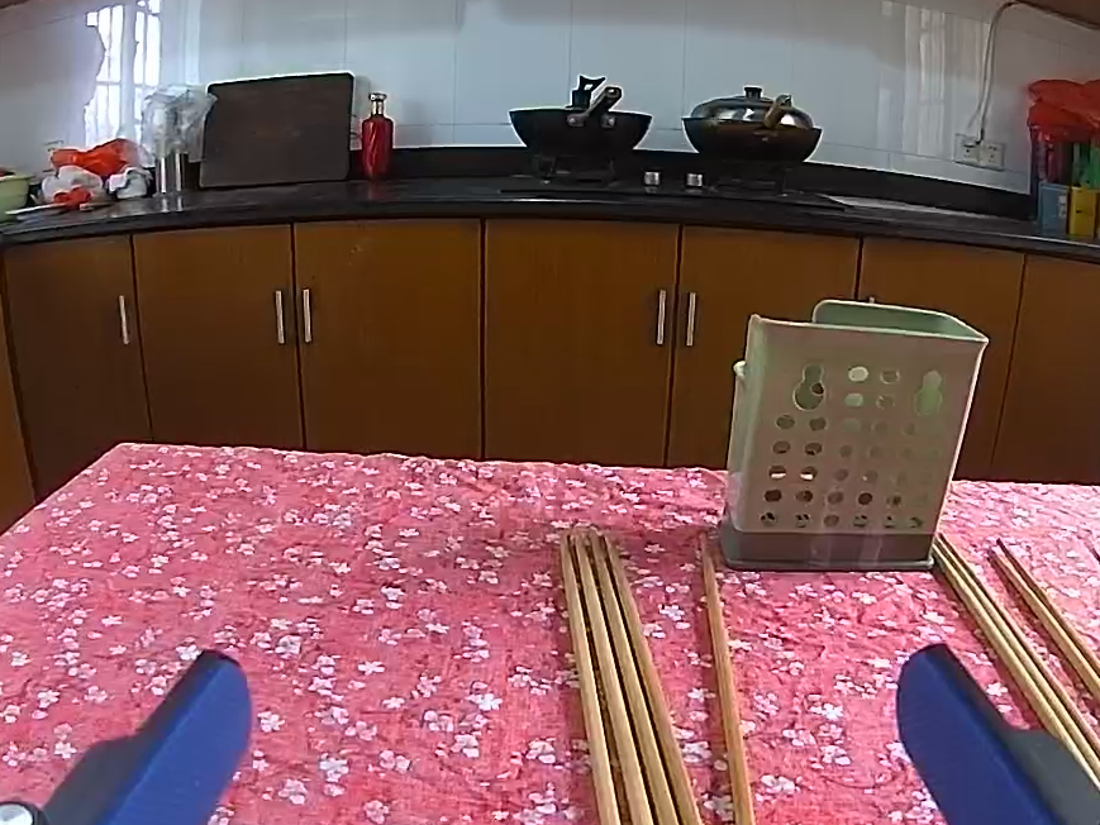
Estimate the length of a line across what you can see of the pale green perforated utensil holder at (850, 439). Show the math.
True size ≈ 15.6 cm
Edges: (839, 570), (867, 304)
Size in the image = √((867 − 839)² + (570 − 304)²) = 267 px
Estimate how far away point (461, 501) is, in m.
0.498
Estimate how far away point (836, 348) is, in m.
0.379
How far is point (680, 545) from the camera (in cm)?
45.4
